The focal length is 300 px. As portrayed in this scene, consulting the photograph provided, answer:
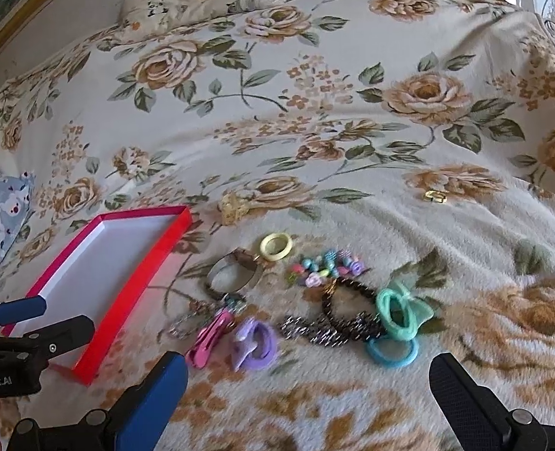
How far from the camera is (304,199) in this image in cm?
39.7

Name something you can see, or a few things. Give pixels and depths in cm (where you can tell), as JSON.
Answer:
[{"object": "watch", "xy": [236, 276], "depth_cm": 30.6}, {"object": "pink clip", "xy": [209, 336], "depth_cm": 22.9}, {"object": "teal hair ties", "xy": [398, 319]}]

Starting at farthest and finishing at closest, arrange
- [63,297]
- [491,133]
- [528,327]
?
[491,133]
[63,297]
[528,327]

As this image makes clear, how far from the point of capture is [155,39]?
0.584 meters

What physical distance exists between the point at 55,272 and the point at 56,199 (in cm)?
39.2

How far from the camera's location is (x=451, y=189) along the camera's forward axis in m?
0.351

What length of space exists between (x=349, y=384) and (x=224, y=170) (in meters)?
0.457

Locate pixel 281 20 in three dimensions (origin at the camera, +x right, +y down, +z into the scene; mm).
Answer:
(-4, -467, 555)

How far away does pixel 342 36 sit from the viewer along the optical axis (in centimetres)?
54.6

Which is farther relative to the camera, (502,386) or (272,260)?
(272,260)

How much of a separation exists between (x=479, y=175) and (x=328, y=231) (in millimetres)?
268

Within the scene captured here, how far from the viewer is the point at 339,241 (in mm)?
310

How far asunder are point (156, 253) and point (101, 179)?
433 mm

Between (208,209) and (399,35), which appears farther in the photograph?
(399,35)

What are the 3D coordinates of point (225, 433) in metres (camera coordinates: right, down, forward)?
(-0.038, 0.131, 0.156)

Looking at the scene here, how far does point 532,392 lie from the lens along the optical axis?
0.117m

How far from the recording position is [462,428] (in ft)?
0.203

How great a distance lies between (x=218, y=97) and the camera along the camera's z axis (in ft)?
1.998
